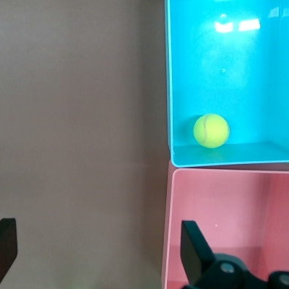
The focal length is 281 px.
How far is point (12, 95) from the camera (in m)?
0.524
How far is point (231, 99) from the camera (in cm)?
54.1
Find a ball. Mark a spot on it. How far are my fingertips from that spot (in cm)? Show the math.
Where the fingertips would meet: at (100, 226), depth: about 16.4 cm
Ball: at (212, 132), depth: about 49.6 cm
Forward = object depth - fingertip depth = 49.6 - 16.4 = 33.2 cm
Right of the fingertips: about 17.5 cm
Down from the fingertips: about -4.7 cm
Total distance = sqrt(forward^2 + right^2 + down^2) = sqrt(33.2^2 + 17.5^2 + (-4.7)^2) = 37.8 cm
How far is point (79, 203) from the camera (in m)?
0.569
